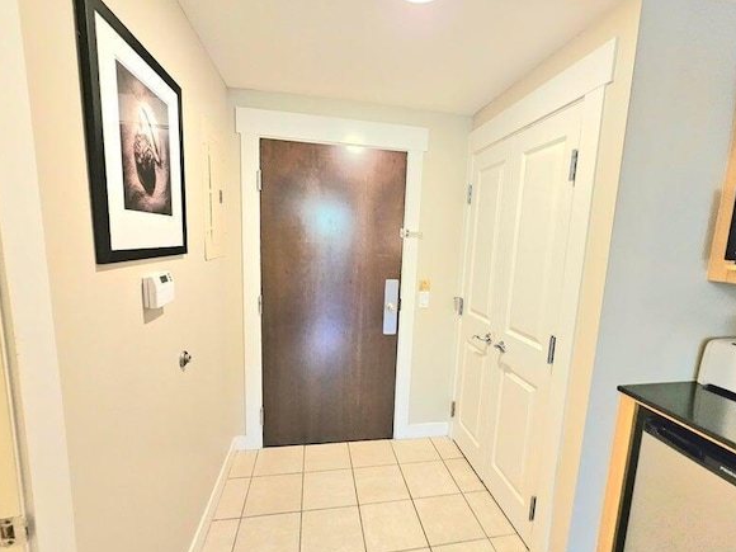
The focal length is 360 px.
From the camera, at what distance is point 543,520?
1.52 metres

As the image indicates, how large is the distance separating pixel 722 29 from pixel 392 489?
96.9 inches

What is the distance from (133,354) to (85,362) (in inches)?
9.0

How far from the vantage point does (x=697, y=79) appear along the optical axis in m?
1.21

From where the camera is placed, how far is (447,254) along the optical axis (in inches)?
96.1

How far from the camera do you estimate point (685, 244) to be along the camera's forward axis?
128 centimetres

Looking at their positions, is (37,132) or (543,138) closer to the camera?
(37,132)

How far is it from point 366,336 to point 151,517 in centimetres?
145

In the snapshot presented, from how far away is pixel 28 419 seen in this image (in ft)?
2.16

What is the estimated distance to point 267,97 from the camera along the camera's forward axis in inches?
84.3

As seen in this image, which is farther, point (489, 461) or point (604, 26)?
point (489, 461)

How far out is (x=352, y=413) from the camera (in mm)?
2472

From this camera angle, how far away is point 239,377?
231 centimetres

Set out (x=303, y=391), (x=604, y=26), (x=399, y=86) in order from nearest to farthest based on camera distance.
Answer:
(x=604, y=26)
(x=399, y=86)
(x=303, y=391)

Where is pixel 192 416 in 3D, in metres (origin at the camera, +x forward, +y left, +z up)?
(1.59, 0.76, -0.61)

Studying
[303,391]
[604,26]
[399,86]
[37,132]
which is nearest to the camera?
[37,132]

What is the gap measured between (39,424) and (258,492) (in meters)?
1.61

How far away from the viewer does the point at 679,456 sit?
114 centimetres

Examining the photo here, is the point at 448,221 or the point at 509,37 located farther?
the point at 448,221

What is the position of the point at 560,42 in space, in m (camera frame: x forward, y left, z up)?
(1.47, -0.79, 0.95)

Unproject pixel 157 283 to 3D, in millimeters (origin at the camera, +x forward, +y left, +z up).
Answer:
(1150, 648, -25)

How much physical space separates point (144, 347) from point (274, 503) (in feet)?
4.22

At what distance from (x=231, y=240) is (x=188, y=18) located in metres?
1.08
